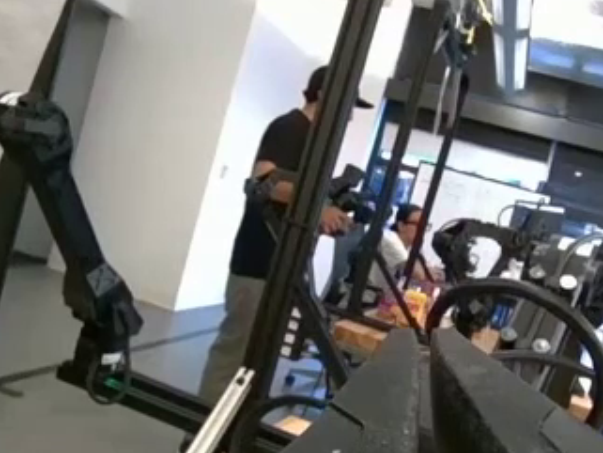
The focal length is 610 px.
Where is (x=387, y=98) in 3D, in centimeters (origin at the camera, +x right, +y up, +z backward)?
(62.8, 91.1, -437.1)

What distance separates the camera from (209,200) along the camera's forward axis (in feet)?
14.420

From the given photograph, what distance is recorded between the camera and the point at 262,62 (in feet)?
14.965

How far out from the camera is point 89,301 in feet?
2.852

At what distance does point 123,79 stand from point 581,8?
321.2 centimetres

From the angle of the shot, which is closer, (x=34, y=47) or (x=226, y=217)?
(x=34, y=47)

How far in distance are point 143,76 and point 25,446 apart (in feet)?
9.290

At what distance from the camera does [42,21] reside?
277.7 centimetres

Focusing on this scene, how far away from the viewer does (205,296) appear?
461.2cm

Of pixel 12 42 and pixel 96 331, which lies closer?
pixel 96 331

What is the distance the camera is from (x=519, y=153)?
4563 mm

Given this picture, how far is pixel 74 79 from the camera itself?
440.3 centimetres

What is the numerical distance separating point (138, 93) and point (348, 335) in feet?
10.557

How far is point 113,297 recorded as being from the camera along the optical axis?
0.898 m

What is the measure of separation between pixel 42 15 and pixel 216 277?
2338 mm

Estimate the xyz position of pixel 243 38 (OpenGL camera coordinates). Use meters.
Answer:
(-0.383, 1.286, -4.332)

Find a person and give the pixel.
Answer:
(280, 145)

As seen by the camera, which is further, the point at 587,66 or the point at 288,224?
the point at 587,66
